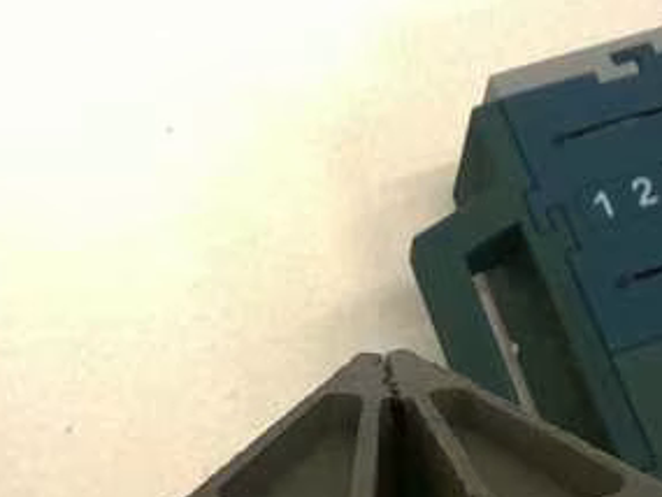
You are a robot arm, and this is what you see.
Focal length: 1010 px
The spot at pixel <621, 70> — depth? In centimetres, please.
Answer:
36.8 centimetres.
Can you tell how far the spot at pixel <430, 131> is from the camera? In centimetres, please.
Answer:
The spot at pixel <430, 131> sits about 45.8 centimetres away.
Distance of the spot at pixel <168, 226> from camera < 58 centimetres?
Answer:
yes
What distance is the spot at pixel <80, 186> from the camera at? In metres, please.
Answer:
It's about 0.449 metres away.
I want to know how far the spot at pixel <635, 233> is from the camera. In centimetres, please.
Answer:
That's 34.3 centimetres.
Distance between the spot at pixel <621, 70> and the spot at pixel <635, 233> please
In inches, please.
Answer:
They're about 2.6 inches apart.
